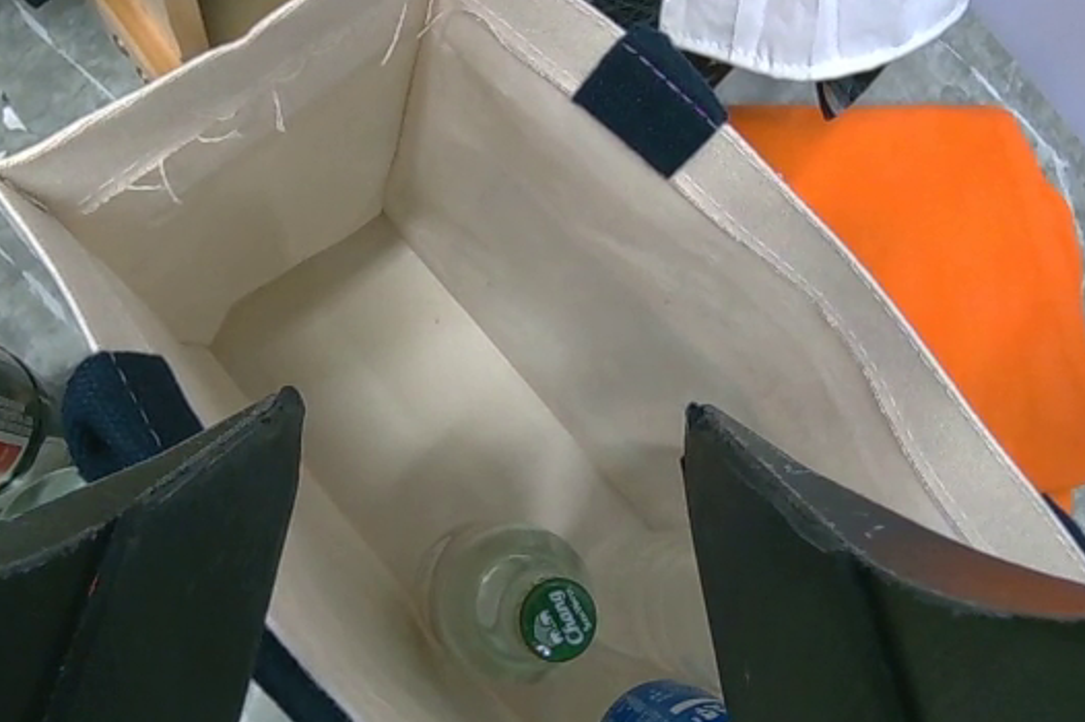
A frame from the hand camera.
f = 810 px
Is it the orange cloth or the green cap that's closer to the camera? The green cap
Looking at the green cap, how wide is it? About 2.5 centimeters
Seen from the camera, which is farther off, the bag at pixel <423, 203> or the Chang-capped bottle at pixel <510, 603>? The bag
